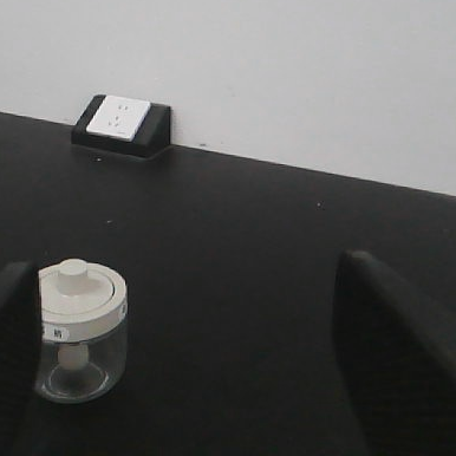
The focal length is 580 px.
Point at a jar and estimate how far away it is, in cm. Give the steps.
Position in the image: (84, 297)
Endpoints: (79, 401), (84, 261)
Size in pixels = √((84 - 79)² + (401 - 261)²) = 140 px
Real size ≈ 10.5 cm
Distance from the camera = focal length × real size / size in pixels = 580 × 10.5 / 140 = 43.5 cm
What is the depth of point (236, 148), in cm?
97.4
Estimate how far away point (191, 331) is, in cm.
54.0
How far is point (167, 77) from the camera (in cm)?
98.7
